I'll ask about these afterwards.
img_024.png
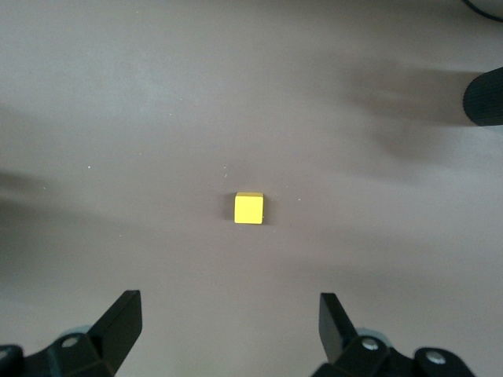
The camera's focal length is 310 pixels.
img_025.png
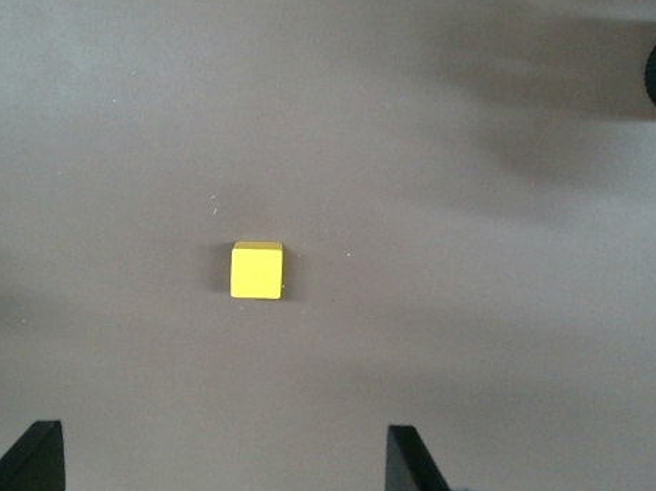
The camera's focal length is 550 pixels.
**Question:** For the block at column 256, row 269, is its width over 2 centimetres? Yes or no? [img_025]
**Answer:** yes

